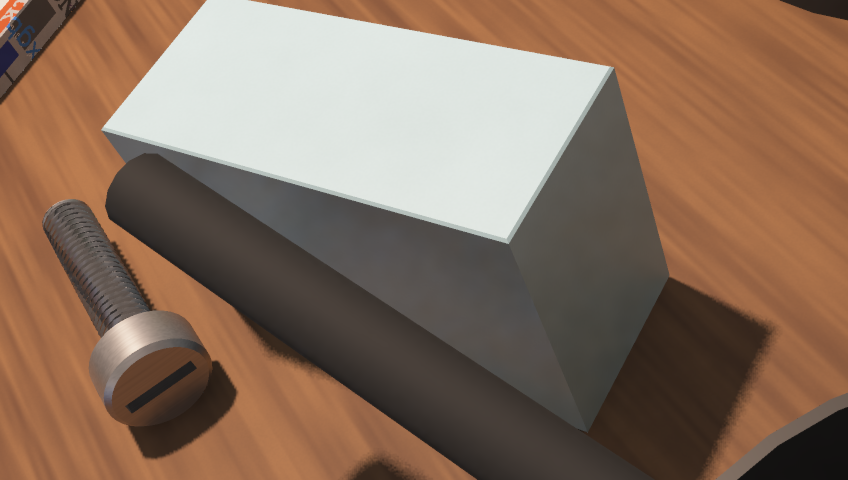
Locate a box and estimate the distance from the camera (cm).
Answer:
(425,180), 32.6 cm

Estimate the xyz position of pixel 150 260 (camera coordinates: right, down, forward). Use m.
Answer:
(-0.106, 0.008, 0.481)

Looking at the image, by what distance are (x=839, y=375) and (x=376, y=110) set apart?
6.12 inches

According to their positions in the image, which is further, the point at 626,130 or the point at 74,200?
the point at 74,200

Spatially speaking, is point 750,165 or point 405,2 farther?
point 405,2

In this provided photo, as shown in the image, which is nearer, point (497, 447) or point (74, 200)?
point (497, 447)

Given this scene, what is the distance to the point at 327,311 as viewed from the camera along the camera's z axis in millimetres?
290

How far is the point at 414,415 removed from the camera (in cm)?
27.7

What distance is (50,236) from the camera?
46.9cm

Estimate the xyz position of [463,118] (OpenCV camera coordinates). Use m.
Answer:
(0.011, -0.033, 0.335)

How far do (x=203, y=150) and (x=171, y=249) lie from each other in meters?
0.055

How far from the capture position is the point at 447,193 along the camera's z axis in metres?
0.321

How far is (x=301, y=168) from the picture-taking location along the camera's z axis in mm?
343

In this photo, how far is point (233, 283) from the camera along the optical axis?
302 mm

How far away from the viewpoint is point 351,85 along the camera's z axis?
1.173 ft

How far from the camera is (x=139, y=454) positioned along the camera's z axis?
0.425m

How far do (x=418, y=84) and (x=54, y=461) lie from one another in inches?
7.69

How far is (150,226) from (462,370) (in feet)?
0.303
